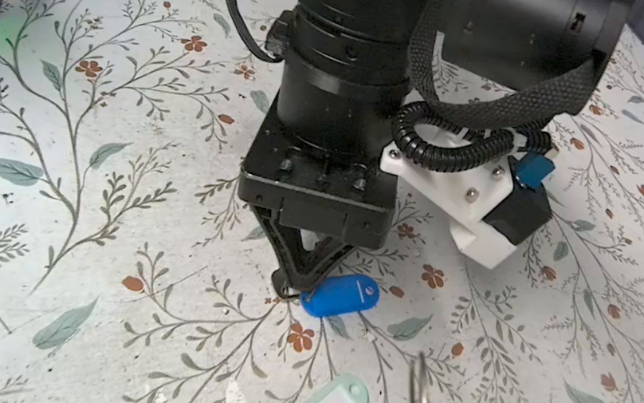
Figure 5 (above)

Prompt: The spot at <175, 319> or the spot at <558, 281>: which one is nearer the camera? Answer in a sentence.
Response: Comparing how far the spot at <175, 319> and the spot at <558, 281> are from the camera, the nearer is the spot at <175, 319>.

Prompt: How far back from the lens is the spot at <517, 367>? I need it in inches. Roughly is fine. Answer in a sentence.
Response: The spot at <517, 367> lies at roughly 13 inches from the camera.

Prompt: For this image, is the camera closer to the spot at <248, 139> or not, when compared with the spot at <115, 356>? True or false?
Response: false

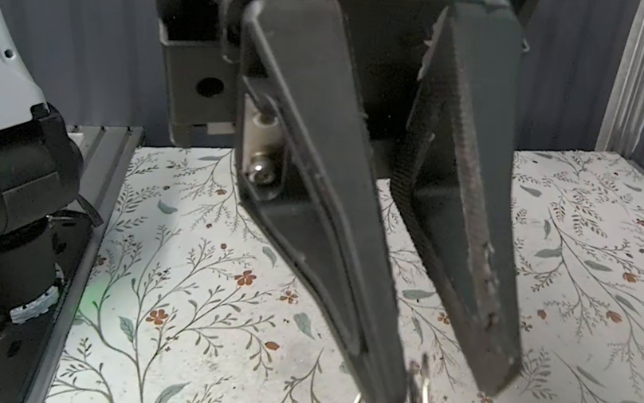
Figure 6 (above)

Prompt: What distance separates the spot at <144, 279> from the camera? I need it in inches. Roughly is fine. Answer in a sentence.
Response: The range from the camera to the spot at <144, 279> is 20 inches.

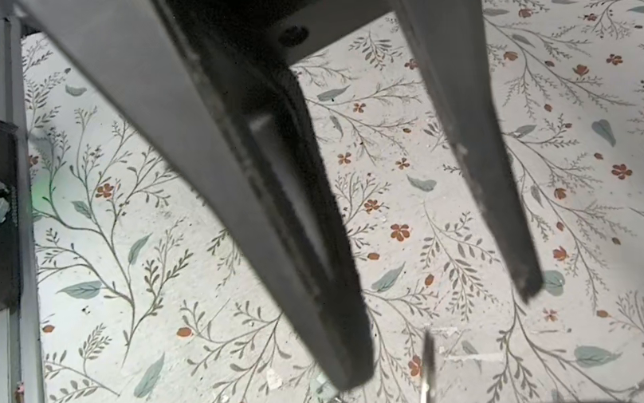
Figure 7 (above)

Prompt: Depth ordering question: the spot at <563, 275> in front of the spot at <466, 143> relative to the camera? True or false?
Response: false

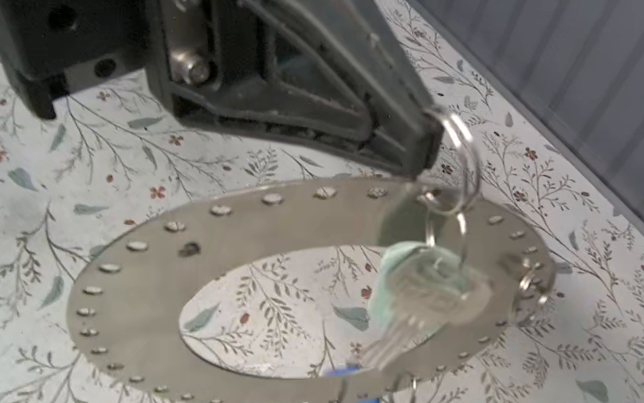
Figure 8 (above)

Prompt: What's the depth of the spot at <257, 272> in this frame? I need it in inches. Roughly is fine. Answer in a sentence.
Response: The range from the camera to the spot at <257, 272> is 19 inches.

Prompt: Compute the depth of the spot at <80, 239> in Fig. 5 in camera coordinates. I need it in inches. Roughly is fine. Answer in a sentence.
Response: The spot at <80, 239> in Fig. 5 appears at a camera distance of 13 inches.

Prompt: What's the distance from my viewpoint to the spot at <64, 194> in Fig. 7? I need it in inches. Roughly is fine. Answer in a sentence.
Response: The distance from the camera to the spot at <64, 194> in Fig. 7 is 21 inches.

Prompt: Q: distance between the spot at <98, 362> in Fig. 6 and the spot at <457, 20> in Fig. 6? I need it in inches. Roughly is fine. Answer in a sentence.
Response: The straight-line distance between the spot at <98, 362> in Fig. 6 and the spot at <457, 20> in Fig. 6 is 16 inches.

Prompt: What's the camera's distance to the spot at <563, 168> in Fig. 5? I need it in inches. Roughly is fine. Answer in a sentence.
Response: Measured from the camera, the spot at <563, 168> in Fig. 5 is 18 inches away.

